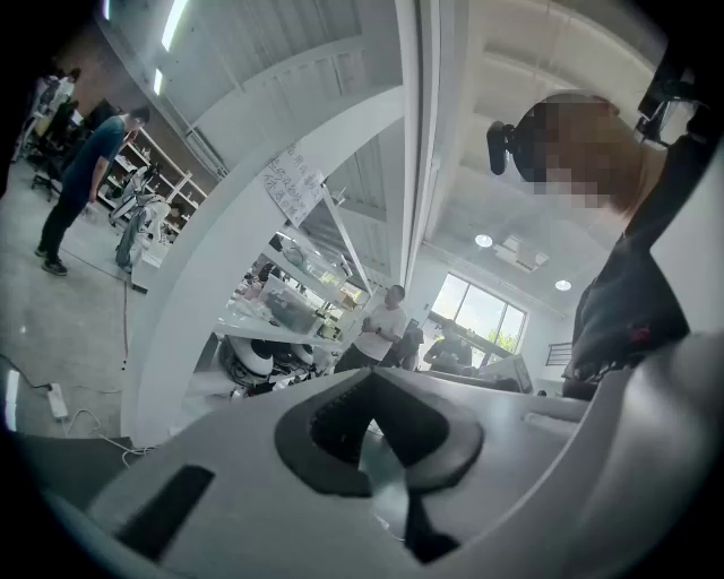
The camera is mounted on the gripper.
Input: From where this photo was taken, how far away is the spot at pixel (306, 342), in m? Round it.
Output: 1.46 meters
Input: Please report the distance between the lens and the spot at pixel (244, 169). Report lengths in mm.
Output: 461 millimeters
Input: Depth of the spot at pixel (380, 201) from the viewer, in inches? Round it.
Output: 97 inches
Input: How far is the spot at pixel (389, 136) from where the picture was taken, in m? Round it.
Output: 1.14 meters
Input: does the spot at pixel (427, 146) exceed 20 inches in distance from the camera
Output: Yes
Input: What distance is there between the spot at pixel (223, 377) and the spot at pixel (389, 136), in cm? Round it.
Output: 212 centimeters
